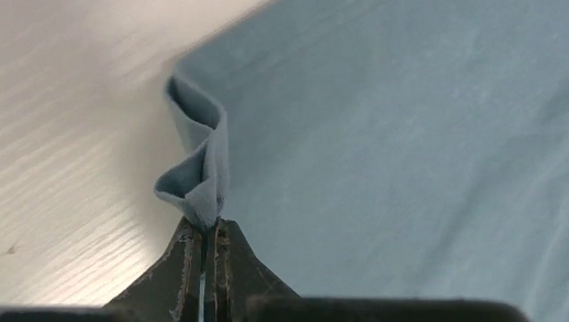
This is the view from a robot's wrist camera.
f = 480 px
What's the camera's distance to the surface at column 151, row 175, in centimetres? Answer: Approximately 18.7 cm
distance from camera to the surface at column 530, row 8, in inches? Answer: Approximately 9.6 in
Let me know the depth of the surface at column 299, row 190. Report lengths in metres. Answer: Approximately 0.220 m
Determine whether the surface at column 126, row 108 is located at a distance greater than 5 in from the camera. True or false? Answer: True
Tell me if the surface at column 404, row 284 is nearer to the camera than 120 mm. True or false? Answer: False
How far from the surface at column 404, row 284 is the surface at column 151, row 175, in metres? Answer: Approximately 0.155 m
